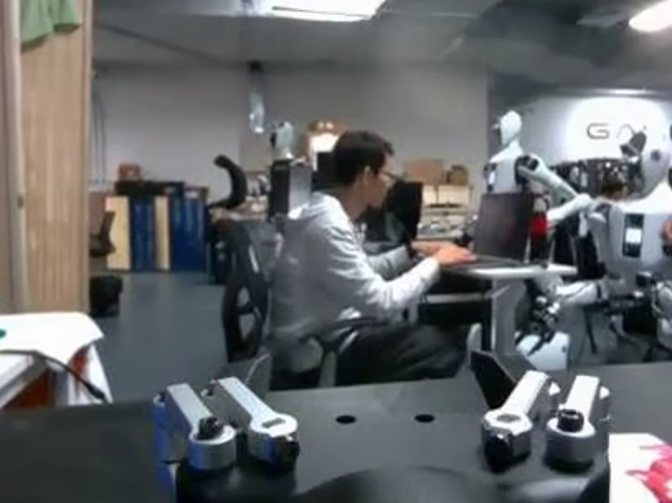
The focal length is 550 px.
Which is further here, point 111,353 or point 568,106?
point 568,106

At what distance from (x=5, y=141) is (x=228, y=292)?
1.006 meters

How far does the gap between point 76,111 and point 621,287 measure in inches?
93.04

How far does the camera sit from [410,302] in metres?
1.691

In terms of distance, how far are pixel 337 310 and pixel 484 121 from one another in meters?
5.325

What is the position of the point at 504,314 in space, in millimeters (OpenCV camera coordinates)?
(577, 213, 1845)

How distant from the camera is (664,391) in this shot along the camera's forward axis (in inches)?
25.72

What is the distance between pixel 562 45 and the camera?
6045 mm

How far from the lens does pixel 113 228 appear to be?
6.548 meters

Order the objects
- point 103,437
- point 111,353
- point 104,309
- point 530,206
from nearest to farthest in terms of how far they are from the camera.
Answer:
point 103,437 < point 530,206 < point 111,353 < point 104,309

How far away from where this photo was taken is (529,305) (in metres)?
2.178

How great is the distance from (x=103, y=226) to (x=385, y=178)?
18.277 ft

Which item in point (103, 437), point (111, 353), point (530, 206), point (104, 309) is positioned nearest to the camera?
point (103, 437)

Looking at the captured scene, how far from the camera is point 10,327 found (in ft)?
3.474

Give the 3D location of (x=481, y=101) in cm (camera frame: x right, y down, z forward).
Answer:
(175.1, -180.5, 641.7)

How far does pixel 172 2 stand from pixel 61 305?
434.0 centimetres

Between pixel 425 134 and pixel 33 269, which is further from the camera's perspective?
pixel 425 134

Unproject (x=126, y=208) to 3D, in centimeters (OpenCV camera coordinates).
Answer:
(-250.0, -51.6, 653.8)

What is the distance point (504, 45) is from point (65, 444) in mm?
6475

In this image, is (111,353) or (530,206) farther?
(111,353)

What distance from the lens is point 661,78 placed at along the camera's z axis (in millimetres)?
6045

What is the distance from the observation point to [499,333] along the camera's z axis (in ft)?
6.056

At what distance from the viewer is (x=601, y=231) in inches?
83.29
